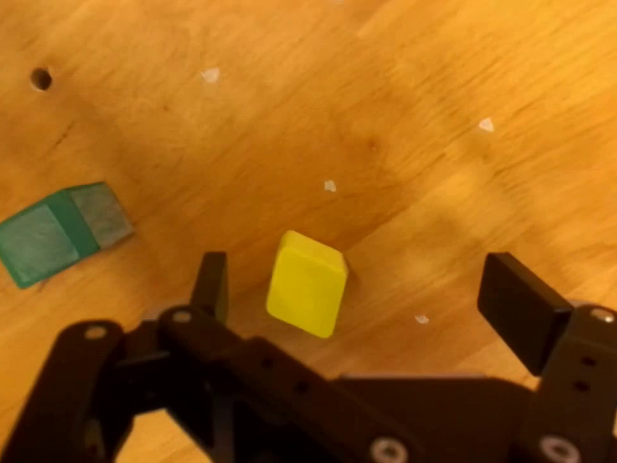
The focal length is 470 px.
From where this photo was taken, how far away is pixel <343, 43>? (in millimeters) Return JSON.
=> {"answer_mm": 212}
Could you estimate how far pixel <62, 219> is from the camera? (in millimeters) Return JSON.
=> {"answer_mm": 175}
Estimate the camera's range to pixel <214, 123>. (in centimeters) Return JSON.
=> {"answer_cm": 21.5}
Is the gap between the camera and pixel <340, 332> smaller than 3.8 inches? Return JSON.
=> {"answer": false}
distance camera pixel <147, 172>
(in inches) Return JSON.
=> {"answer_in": 8.5}
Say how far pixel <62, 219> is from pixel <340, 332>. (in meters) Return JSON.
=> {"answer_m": 0.135}
